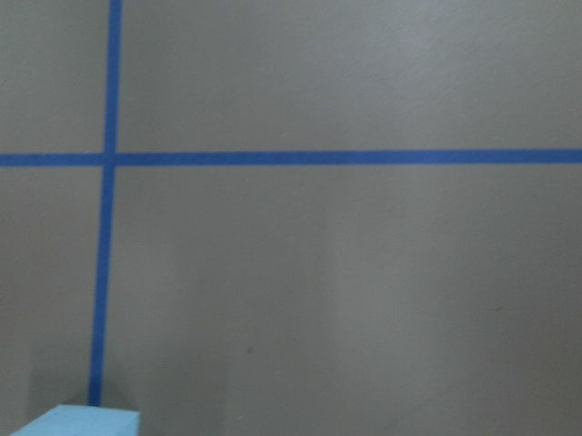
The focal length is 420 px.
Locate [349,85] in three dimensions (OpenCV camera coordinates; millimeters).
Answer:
(43, -96, 307)

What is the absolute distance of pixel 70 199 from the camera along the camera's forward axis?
1.050ft

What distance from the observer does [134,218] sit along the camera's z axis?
31.5 centimetres

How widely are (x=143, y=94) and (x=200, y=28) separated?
0.066 metres

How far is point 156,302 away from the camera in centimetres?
31.0

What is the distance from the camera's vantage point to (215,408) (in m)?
0.302

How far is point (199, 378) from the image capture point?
30.4cm

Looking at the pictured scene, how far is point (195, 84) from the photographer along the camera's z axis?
316 millimetres

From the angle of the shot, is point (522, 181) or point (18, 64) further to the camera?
point (18, 64)

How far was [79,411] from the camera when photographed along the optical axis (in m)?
0.304

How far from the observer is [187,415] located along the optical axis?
303 mm

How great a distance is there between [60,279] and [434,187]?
0.285 meters

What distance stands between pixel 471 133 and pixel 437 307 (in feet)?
0.414

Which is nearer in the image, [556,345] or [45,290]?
[556,345]

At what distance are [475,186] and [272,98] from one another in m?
0.159

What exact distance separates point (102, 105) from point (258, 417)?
0.260 metres

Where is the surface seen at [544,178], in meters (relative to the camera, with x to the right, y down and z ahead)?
(0.177, -0.027, 0.294)

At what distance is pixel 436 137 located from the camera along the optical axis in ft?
0.986

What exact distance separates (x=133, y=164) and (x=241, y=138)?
0.085 meters

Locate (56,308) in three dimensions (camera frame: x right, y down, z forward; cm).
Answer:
(-17.7, 6.9, 31.6)
